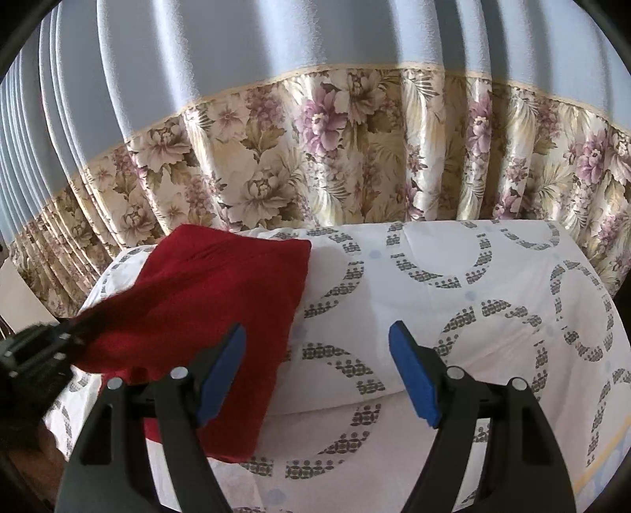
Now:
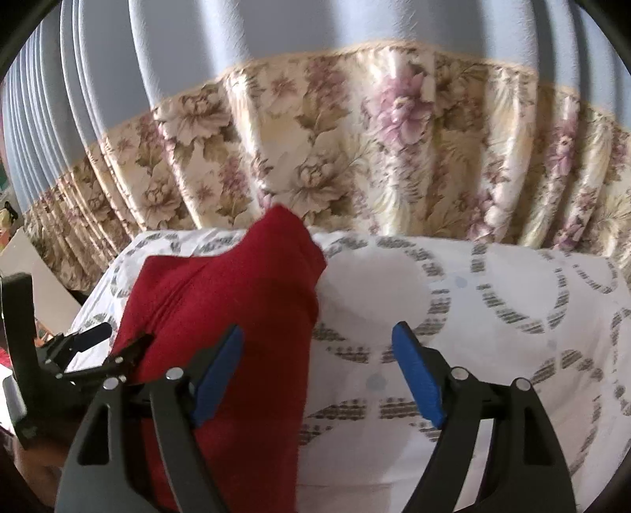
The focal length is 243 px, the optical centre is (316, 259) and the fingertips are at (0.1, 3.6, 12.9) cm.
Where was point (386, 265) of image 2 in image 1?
[313, 249]
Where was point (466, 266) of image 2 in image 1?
[382, 242]
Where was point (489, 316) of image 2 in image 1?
[402, 277]
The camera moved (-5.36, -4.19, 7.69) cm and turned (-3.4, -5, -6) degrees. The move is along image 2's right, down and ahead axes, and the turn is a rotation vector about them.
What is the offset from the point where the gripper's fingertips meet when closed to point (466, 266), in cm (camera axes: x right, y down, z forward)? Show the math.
Match in image 1: (382, 242)
Lens distortion: too large to triangulate
Depth ≈ 25.3 cm
Right of the camera ≈ 18.1 cm
Down from the camera ≈ 1.0 cm
From the fingertips = (right, down, depth) − fingertips = (18.1, 1.0, 25.3) − (0.1, 3.6, 12.9) = (18.0, -2.6, 12.4) cm
Between the fingers? no
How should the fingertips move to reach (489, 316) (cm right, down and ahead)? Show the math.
Match in image 1: (402, 277)
Lens distortion: too large to triangulate
Depth ≈ 20.3 cm
Right of the camera ≈ 18.3 cm
Down from the camera ≈ 6.0 cm
From the fingertips = (right, down, depth) − fingertips = (18.3, 6.0, 20.3) − (0.1, 3.6, 12.9) = (18.2, 2.4, 7.4) cm
Between the fingers? no
